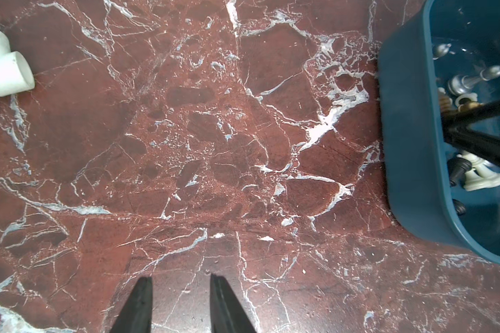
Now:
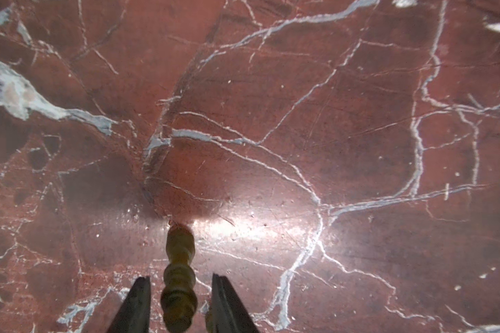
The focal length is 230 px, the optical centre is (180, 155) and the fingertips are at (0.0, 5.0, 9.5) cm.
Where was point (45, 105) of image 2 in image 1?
[30, 329]
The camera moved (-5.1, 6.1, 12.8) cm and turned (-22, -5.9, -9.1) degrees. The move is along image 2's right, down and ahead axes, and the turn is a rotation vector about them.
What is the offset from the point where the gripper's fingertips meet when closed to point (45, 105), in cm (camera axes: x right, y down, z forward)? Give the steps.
Match in image 1: (30, 329)
Lens distortion: small, but non-square pixels can throw off triangulation
Depth ≈ 12.6 cm
Right of the camera = (x - centre x) × depth / focal length = (45 - 180) × 12.6 / 230 = -7.4 cm
Down from the camera = (y - centre y) × depth / focal length = (105 - 155) × 12.6 / 230 = -2.7 cm
Offset = (right, down, depth) - fingertips = (-7.4, -2.7, 12.6) - (0.0, 5.0, 9.5) = (-7.4, -7.7, 3.1) cm
Between the fingers? no
